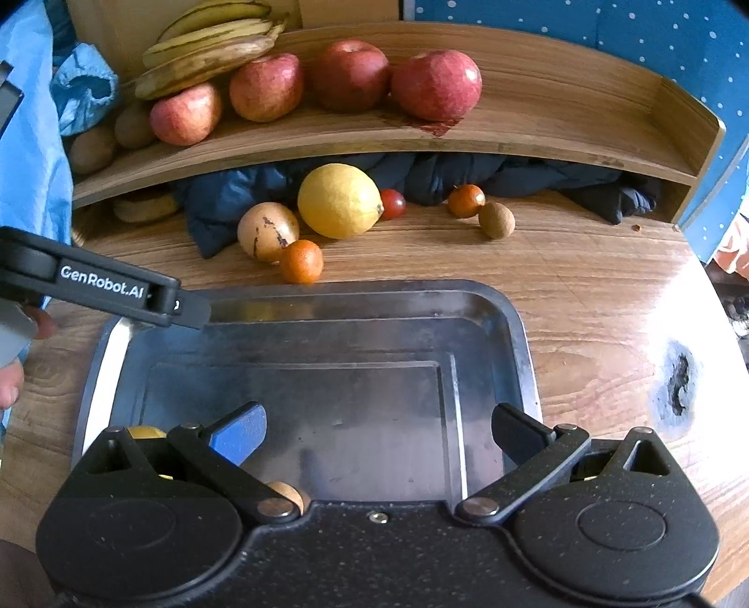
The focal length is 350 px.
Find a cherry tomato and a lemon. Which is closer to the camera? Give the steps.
Cherry tomato: at (393, 201), depth ~ 26.1 cm
Lemon: at (339, 201), depth ~ 22.6 cm
Compare the depths: 22.6 < 26.1
Answer: lemon
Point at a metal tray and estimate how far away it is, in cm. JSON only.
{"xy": [378, 383], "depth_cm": 20.3}
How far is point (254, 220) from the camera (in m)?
0.231
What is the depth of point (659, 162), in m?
0.219
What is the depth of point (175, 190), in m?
0.266
